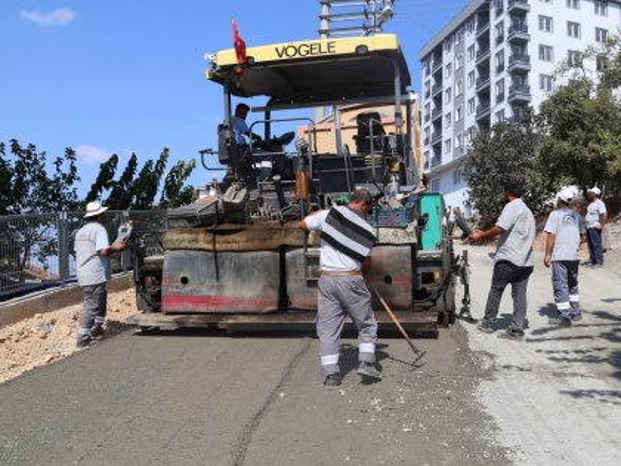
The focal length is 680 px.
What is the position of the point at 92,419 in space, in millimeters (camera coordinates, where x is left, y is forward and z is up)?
(1461, 4714, -1252)

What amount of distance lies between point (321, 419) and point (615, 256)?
12.4m

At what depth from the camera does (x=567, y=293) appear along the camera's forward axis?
7787mm

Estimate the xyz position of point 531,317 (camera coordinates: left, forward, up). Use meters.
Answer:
(-2.81, 8.52, -1.07)

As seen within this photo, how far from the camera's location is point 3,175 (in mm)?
14024

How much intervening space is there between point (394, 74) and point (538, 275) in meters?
6.50

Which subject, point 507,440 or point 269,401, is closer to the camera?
point 507,440

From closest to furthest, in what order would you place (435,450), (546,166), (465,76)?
(435,450)
(546,166)
(465,76)

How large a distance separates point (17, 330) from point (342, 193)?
4184mm

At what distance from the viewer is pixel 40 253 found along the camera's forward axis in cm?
975

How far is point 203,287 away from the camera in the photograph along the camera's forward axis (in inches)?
280

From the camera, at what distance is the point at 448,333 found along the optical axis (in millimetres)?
7256

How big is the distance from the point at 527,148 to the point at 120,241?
80.8 feet

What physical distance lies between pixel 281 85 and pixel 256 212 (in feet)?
5.52

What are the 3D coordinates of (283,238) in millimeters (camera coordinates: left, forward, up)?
(270, 6861, -59)

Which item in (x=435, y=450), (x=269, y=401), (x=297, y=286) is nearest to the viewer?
(x=435, y=450)

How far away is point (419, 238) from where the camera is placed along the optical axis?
723 cm

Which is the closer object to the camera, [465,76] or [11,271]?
[11,271]

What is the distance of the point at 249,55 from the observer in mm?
7421

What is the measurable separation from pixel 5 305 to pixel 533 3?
54.1 meters

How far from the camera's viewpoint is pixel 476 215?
33772 mm

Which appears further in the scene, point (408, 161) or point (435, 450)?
point (408, 161)

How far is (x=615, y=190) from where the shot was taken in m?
23.2
